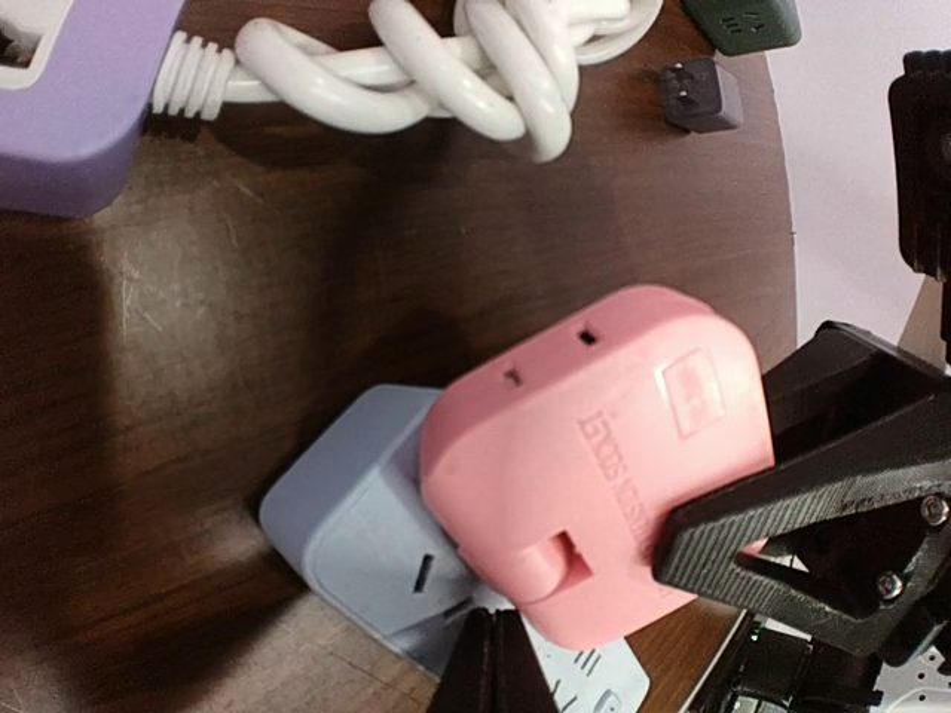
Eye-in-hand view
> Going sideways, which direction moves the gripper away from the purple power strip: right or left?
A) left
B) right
B
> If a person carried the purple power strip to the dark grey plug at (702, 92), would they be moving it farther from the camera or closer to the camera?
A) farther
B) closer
A
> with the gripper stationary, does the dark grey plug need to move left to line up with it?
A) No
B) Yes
B
